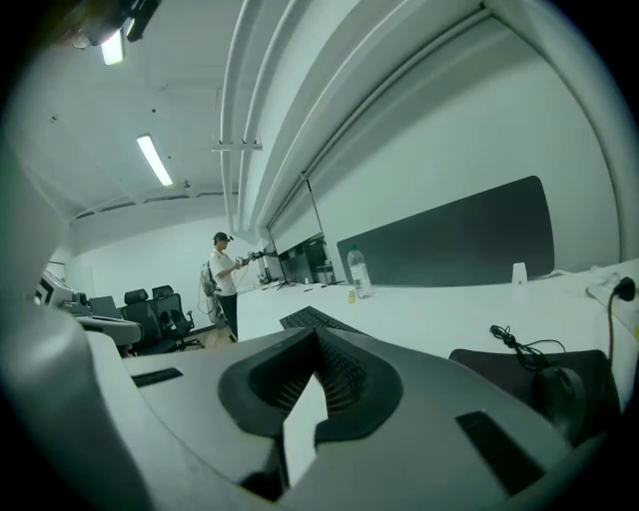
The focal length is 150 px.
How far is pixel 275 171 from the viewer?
156.7cm

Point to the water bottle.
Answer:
(357, 271)

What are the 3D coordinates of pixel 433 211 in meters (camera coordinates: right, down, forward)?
(0.338, -0.125, 0.372)

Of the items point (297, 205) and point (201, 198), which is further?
point (201, 198)

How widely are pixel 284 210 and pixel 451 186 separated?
6.523ft

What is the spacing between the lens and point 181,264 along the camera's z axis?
9.018 feet

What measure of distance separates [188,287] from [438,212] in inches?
164.65

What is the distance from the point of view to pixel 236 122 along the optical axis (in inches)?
62.31

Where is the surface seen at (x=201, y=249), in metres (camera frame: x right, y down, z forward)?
(-2.803, -0.107, 3.068)

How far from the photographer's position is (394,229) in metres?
0.498

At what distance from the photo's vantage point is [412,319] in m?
0.315

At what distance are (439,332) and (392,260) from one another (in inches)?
13.25

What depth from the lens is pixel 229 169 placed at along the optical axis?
1.312m

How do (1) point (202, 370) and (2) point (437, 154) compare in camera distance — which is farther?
(2) point (437, 154)

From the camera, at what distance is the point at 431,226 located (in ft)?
1.276

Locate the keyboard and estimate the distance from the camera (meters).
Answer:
(314, 318), 0.471 meters

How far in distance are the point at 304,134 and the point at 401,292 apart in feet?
3.944

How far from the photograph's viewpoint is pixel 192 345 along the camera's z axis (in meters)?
2.034

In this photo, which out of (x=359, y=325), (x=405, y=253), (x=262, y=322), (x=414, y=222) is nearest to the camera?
(x=359, y=325)
